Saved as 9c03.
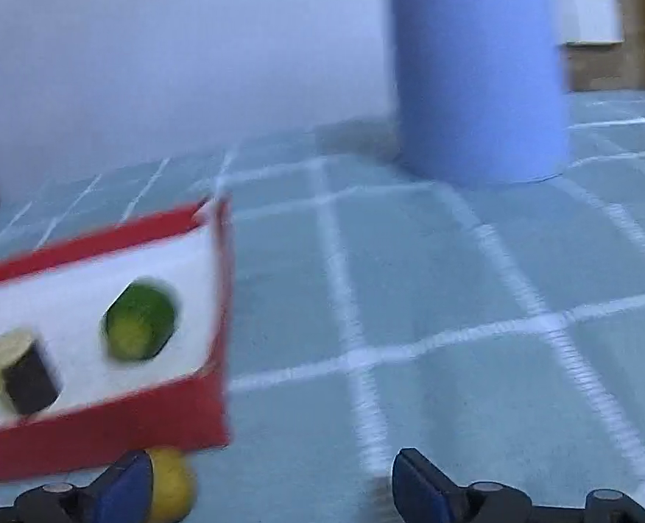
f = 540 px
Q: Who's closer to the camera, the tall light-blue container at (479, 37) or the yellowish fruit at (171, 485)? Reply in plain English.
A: The yellowish fruit, by the look of it.
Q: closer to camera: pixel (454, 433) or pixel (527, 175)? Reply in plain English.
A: The closer one is pixel (454, 433).
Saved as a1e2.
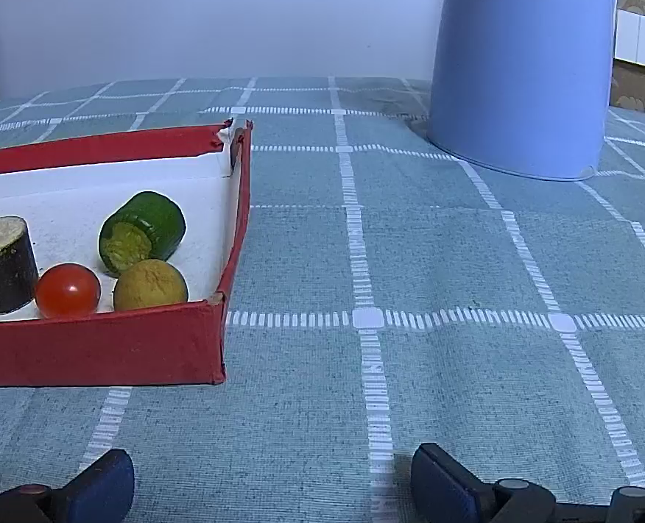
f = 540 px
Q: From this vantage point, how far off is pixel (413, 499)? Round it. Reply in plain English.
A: Close to 14 cm.
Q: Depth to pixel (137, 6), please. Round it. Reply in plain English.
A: Depth: 106 cm.
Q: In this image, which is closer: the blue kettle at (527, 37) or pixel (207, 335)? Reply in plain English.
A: Closer: pixel (207, 335)
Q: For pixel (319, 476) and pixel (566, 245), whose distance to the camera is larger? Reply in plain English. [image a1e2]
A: Pixel (566, 245), it's more distant.
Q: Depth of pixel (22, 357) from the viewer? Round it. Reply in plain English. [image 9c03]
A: 22 cm, roughly.
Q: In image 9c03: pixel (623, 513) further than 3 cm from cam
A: yes
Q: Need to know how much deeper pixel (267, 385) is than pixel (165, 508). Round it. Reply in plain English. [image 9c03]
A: It's 7 cm farther away.
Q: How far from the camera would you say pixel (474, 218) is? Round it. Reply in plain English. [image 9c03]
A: It's 35 cm away.
